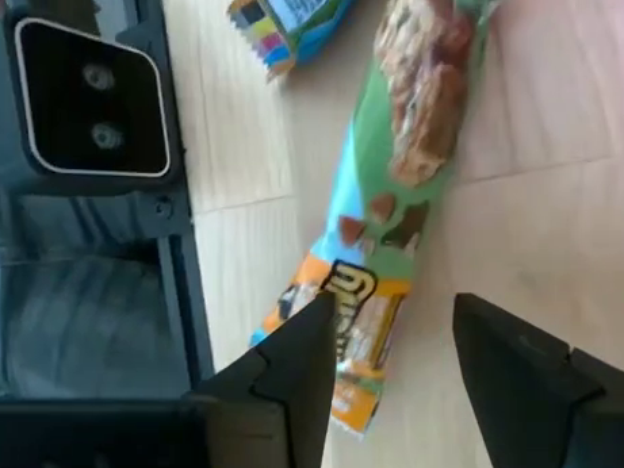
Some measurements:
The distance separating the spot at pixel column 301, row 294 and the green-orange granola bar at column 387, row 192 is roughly thirty-four millimetres.
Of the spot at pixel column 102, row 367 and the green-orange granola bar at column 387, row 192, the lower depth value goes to the green-orange granola bar at column 387, row 192.
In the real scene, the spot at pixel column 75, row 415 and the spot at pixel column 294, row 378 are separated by thirty-four millimetres, point to point.
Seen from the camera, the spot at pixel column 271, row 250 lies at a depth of one hundred fifty-four millimetres.
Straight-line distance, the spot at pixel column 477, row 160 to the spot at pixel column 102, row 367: five hundred forty-two millimetres.
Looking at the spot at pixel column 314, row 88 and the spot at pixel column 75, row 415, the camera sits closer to the spot at pixel column 75, row 415.
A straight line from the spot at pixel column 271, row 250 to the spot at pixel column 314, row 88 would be fifty-six millimetres long.
